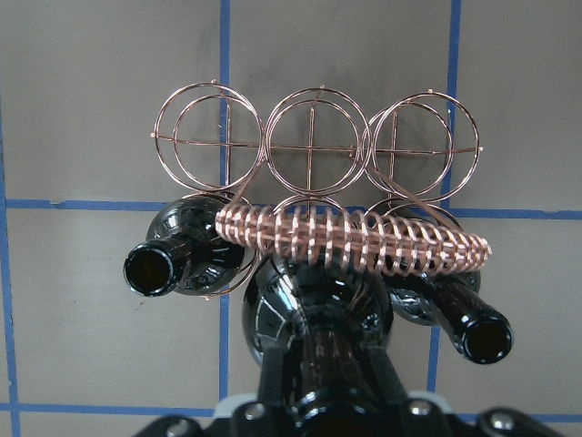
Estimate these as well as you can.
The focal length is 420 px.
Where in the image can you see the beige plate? I can't spot any beige plate.
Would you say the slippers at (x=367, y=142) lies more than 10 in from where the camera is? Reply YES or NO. No slippers in view, so I can't say.
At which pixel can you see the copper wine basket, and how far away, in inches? (x=355, y=233), 5.1 in
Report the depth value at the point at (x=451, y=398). I'd estimate 19.1 in.
